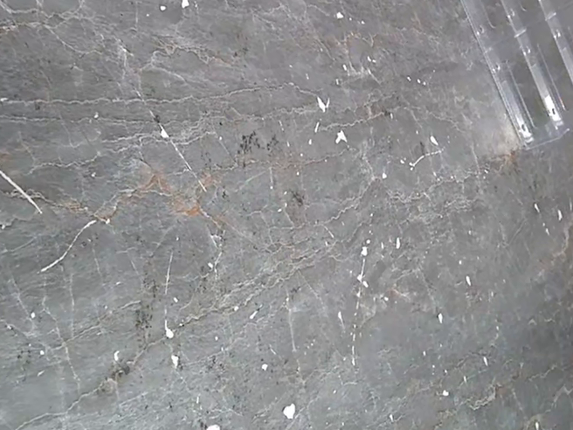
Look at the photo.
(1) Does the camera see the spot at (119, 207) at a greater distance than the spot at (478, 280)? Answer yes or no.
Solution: No
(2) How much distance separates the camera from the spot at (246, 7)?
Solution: 35.8 cm.
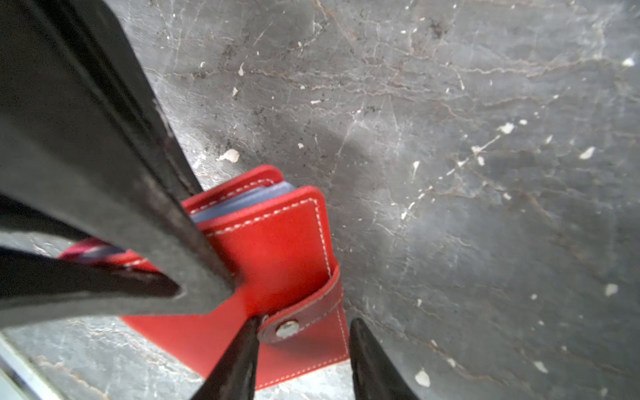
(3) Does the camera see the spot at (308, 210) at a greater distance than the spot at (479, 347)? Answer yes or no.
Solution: No
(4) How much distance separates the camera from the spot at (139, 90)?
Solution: 5.9 cm.
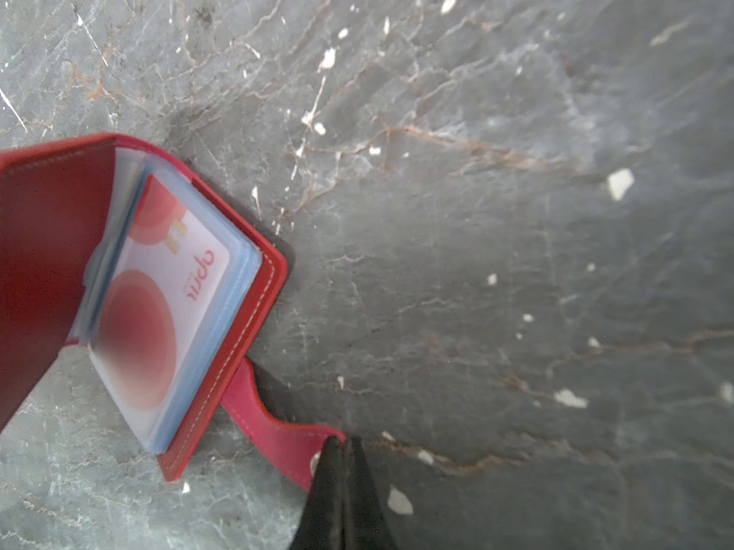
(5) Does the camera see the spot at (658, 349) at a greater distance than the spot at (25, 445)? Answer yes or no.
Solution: No
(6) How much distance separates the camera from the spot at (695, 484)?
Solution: 7.1 cm.
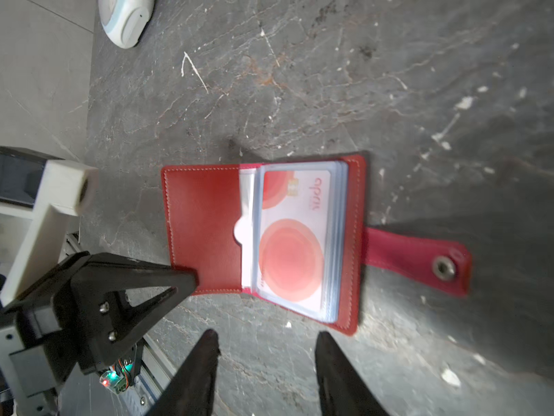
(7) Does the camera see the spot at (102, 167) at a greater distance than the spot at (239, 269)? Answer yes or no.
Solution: Yes
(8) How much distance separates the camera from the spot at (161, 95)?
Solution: 29.1 cm.
